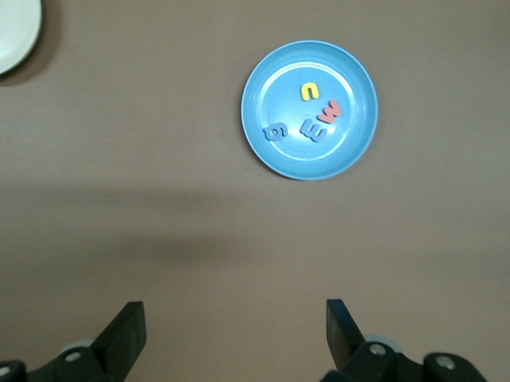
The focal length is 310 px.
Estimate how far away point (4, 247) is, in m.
0.457
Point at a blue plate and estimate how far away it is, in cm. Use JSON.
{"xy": [308, 103], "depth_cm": 45.9}
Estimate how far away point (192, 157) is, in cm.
46.1
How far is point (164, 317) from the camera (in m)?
0.479
